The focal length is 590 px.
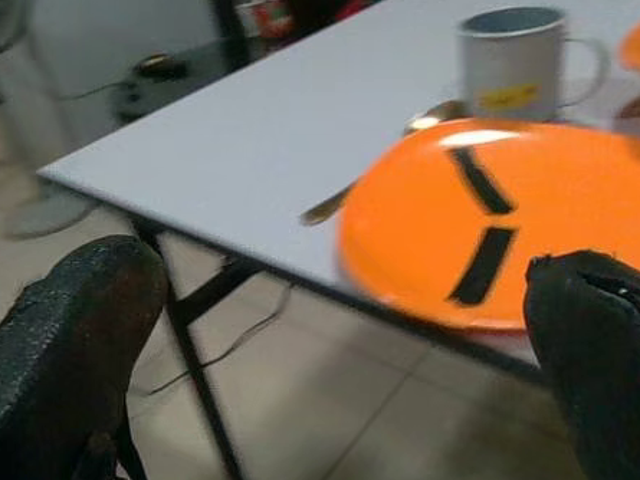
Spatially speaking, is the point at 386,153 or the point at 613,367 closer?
the point at 613,367

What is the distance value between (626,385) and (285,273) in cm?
31.8

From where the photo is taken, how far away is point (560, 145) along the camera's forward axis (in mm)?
434

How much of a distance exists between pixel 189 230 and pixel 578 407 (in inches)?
15.58

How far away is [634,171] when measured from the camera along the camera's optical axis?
39.3cm

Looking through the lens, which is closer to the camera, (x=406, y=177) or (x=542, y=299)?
(x=542, y=299)

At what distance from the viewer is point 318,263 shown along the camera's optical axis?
1.251 ft

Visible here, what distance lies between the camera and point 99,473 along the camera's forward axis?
0.072 metres

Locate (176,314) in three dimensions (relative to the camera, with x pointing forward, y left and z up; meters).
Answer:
(0.712, 0.177, -0.091)

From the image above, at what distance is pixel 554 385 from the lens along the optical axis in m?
0.092

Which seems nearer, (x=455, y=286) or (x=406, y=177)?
(x=455, y=286)

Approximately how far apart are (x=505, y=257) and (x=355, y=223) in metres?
0.096

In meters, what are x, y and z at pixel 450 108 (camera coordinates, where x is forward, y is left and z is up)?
(0.510, -0.114, 0.114)

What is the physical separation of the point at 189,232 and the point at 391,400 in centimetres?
71.4

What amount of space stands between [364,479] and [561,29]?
758 mm

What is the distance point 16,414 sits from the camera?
0.189 feet

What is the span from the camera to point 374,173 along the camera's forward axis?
434 millimetres

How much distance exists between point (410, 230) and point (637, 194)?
0.473 feet

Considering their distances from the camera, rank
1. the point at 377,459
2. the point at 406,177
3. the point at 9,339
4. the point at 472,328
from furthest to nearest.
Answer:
the point at 377,459 → the point at 406,177 → the point at 472,328 → the point at 9,339

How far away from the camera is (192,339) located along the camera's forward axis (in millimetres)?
744

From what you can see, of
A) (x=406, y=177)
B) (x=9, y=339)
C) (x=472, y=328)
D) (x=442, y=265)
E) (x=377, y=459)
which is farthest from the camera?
(x=377, y=459)

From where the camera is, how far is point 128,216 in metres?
0.515

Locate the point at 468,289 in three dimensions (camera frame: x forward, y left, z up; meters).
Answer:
(0.334, -0.083, -0.028)
